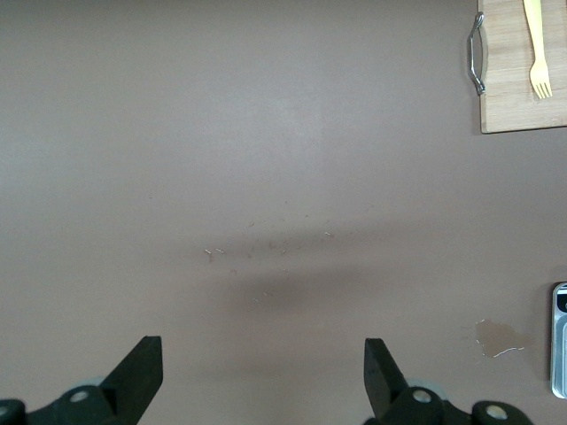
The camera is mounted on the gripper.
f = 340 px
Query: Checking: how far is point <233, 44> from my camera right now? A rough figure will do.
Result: 21 inches.
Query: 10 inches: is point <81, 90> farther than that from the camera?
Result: Yep.
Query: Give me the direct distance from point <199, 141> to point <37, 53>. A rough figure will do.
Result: 11 inches.
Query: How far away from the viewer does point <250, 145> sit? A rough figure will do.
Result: 22 inches.
